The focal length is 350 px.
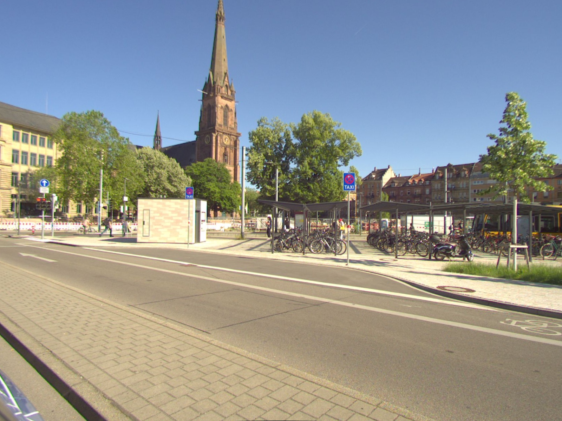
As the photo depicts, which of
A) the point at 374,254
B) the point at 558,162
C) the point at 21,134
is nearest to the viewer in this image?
the point at 558,162

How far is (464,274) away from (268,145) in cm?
5550

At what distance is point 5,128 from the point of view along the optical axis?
66534mm

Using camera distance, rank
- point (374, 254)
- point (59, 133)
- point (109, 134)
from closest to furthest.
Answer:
point (374, 254) → point (59, 133) → point (109, 134)

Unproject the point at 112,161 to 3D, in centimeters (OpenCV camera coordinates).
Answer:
(-2965, -832, 6151)

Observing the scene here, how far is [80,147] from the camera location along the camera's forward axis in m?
60.0

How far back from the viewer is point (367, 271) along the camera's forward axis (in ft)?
35.6

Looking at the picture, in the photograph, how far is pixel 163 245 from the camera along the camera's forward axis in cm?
2168

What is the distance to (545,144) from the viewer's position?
35.0 ft

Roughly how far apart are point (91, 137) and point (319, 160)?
4286cm

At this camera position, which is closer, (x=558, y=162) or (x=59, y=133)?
(x=558, y=162)

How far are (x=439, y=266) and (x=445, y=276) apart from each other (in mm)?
3938

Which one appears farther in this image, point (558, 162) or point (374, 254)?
point (374, 254)

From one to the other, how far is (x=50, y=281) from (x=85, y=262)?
5430mm

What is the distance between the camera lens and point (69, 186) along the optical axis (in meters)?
60.3

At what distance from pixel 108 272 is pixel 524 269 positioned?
12344mm

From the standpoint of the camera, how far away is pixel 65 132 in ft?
216

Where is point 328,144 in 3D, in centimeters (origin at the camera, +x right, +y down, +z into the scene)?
(842, -1135, 6170)

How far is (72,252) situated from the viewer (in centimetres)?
1685

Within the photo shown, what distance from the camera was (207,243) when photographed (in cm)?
2441

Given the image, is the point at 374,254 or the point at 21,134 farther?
the point at 21,134

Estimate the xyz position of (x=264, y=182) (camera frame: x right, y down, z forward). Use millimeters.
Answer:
(-2863, -4786, 61163)

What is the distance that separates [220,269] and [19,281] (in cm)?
531
